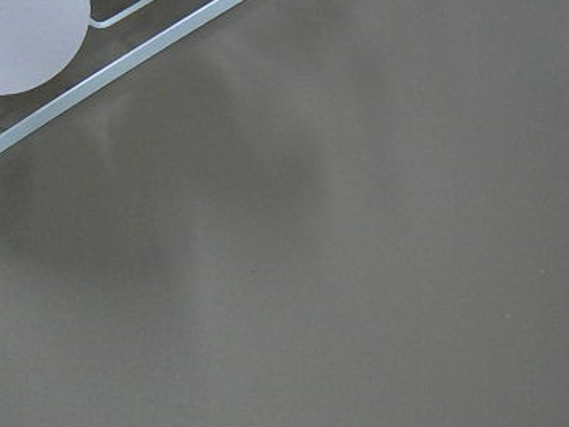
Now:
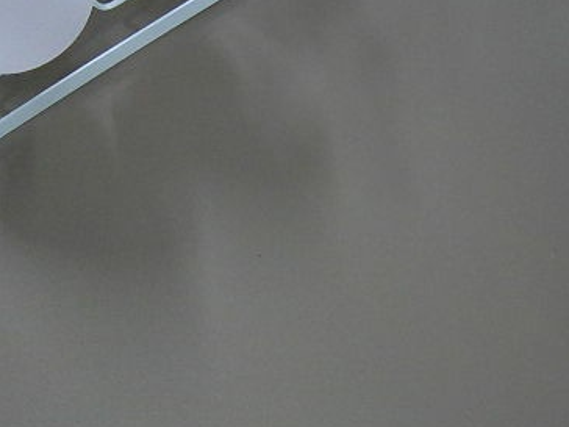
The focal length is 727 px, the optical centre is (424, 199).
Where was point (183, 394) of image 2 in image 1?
[177, 408]
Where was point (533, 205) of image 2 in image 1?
[523, 221]
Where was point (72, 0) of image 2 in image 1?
[67, 23]
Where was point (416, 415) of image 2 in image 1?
out of view
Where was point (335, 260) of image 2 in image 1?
[327, 275]
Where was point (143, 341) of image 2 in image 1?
[137, 355]
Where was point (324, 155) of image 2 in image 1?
[317, 171]
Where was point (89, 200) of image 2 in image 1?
[85, 216]
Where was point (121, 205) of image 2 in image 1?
[116, 221]
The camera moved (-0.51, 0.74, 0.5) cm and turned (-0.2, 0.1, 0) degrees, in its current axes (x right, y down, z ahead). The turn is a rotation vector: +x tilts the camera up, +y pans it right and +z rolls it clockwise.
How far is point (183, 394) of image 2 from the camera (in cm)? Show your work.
In image 1: (177, 408)
Lens distortion: small
Corrected for the turn = (177, 408) rotated by (0.2, -0.1, 0) degrees = (176, 405)
Disparity in y = 405 - 394 = 11 px
Pixels from centre = 405 - 199 = 206 px
Depth = (focal length * move down - pixels from centre * move ahead) / disparity = (727 * 0.74 - 206 * 0.5) / 11 = (537.98 - 103) / 11 = 434.98 / 11 = 39.5 cm
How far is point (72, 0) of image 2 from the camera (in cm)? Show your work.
In image 1: (67, 23)
Lens distortion: small
Corrected for the turn = (67, 23) rotated by (0.2, -0.1, 0) degrees = (65, 20)
Disparity in y = 20 - 0 = 20 px
Pixels from centre = 20 - 199 = -179 px
Depth = (focal length * move down - pixels from centre * move ahead) / disparity = (727 * 0.74 - (-179) * 0.5) / 20 = (537.98 - (-89.5)) / 20 = 627.48 / 20 = 31.4 cm
